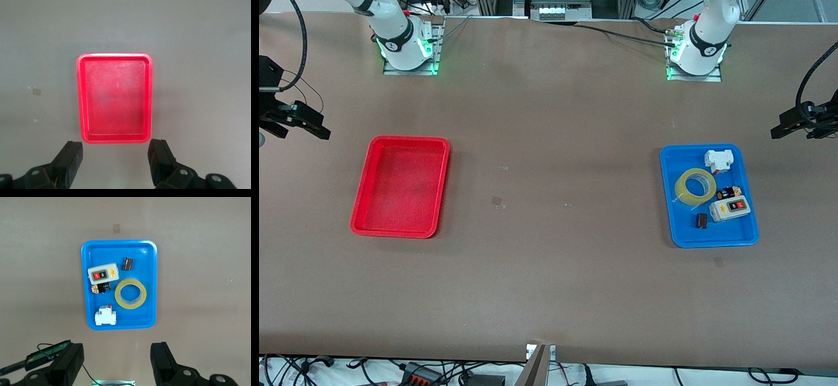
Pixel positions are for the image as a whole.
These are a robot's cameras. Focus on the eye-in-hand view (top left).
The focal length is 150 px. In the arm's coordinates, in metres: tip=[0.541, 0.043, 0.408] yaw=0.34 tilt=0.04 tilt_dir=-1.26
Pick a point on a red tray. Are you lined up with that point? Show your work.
Red tray: pixel (80, 98)
Where the gripper would land: (122, 93)
Offset right in the picture ≈ -0.152 m
Offset up in the picture ≈ -0.013 m
Picture right, in the arm's axes = (cos(yaw), sin(yaw)) = (cos(0.34), sin(0.34)) = (0.943, 0.333)
Picture up, in the arm's axes = (-sin(yaw), cos(yaw)) = (-0.333, 0.943)
Move = offset right × picture right + offset up × picture up = -0.152 × (0.943, 0.333) + (-0.013) × (-0.333, 0.943) = (-0.139, -0.063) m
New position = tip + move = (0.541, 0.043) + (-0.139, -0.063) = (0.402, -0.020) m
Length of the move = √((-0.139)² + (-0.063)²) = 0.153 m
Lined up (within 0.02 m)? 0.153 ≥ 0.02, so no
